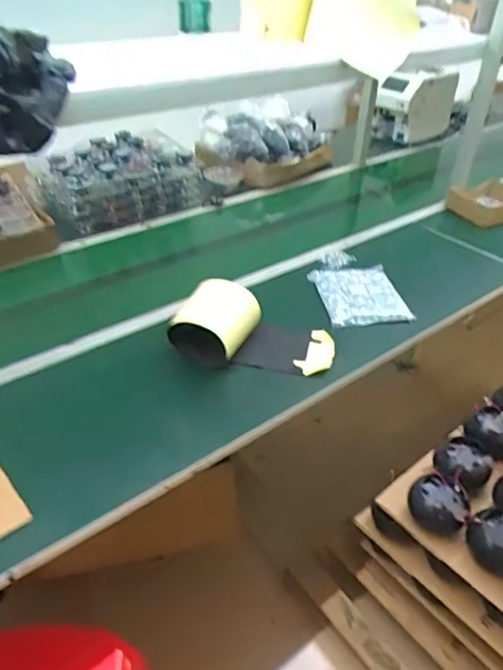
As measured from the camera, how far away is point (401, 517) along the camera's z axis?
118.4 centimetres

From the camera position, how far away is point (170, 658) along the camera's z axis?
138.0cm

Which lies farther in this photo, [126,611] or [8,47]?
[126,611]

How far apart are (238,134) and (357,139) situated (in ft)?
1.56

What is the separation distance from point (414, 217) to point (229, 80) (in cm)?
94.5

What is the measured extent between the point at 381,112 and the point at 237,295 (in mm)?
1401

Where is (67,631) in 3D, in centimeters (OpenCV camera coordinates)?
(-32.5, 52.4, 92.1)

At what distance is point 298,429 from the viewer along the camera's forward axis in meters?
1.92

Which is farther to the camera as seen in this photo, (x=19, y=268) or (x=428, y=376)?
(x=428, y=376)

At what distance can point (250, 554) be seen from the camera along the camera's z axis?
144.2 cm

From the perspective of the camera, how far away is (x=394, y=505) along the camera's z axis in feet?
3.92

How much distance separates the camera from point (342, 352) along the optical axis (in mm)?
1245

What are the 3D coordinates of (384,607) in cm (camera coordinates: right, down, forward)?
(34.8, 71.0, 136.1)

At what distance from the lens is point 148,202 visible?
1.70 metres

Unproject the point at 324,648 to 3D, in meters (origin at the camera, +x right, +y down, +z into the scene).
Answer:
(0.184, 0.787, 1.309)

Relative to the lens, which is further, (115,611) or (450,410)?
(450,410)

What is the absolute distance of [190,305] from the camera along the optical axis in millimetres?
1156

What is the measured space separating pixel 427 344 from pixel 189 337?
1485 mm

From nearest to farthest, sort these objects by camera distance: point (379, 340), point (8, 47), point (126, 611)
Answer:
point (8, 47)
point (379, 340)
point (126, 611)

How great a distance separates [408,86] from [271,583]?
72.01 inches

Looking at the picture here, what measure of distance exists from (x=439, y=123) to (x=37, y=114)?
1.96 m

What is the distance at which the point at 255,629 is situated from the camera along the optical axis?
139.1 centimetres

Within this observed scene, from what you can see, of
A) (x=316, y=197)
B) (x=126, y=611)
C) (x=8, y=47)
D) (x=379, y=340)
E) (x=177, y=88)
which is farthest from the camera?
(x=316, y=197)
